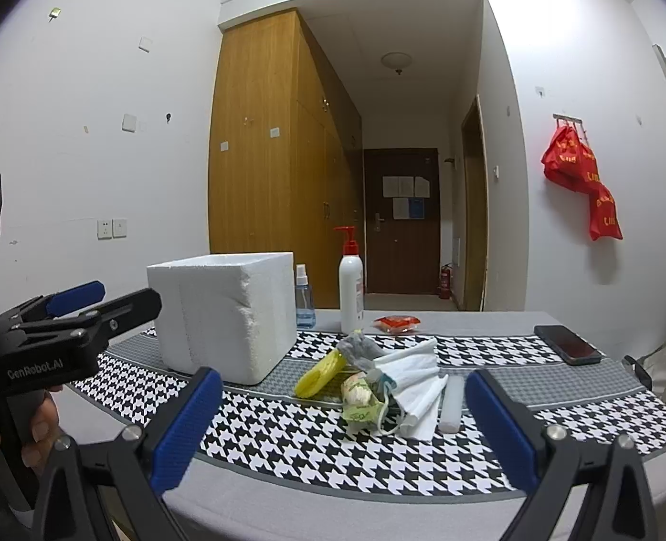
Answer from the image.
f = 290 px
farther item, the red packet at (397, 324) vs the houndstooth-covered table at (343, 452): The red packet
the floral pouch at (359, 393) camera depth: 26.6 centimetres
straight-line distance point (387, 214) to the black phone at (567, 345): 370.4 centimetres
